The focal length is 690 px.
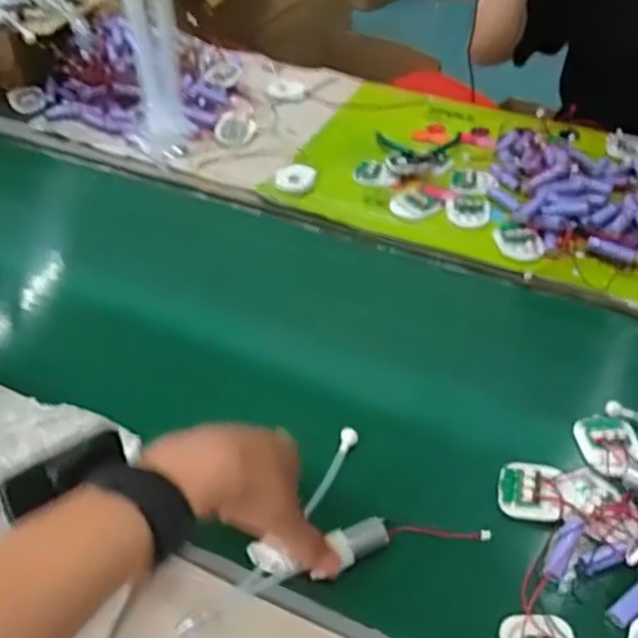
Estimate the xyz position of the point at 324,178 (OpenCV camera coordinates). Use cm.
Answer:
(0.7, -18.1, 88.5)

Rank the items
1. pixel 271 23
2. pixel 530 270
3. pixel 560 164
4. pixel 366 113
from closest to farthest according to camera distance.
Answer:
pixel 530 270 → pixel 560 164 → pixel 366 113 → pixel 271 23

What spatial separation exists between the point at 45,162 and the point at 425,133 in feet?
2.25

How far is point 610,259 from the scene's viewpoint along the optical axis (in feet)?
2.46

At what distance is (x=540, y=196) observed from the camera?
0.81 metres

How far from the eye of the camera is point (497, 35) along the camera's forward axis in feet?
3.69

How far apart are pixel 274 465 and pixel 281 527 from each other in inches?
1.53

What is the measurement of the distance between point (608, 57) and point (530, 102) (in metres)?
0.98

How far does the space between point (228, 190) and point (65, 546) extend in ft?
2.22

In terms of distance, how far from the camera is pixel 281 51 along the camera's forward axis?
2.26m

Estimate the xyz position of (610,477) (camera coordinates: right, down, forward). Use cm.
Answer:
(23.6, 12.8, 55.8)

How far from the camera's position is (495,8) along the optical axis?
1.09m

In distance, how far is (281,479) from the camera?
431 mm

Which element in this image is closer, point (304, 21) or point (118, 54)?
point (118, 54)

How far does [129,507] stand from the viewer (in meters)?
0.33

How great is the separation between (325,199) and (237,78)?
34.6 cm

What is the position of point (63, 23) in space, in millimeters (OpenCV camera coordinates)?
(-382, -442, 1033)

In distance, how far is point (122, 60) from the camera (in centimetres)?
102.4

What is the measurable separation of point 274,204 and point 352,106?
10.20 inches

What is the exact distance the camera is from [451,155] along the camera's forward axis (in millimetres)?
917

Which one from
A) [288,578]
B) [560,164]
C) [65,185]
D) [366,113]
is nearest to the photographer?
[288,578]

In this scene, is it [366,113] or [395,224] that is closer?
[395,224]

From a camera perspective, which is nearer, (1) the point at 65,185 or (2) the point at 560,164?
(2) the point at 560,164
